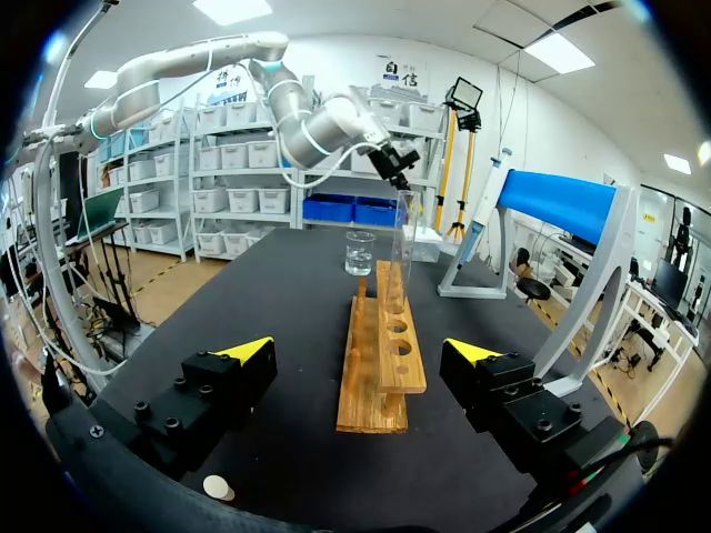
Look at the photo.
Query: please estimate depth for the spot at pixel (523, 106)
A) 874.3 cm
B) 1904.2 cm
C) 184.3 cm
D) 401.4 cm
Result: C
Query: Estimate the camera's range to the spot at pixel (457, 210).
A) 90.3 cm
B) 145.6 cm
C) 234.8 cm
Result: C
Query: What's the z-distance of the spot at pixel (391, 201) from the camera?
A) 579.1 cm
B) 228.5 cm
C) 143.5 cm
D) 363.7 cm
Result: B
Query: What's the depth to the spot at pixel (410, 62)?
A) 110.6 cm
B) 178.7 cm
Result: B
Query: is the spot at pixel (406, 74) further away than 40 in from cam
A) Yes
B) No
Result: A
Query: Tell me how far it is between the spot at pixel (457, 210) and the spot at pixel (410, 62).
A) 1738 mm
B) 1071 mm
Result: A
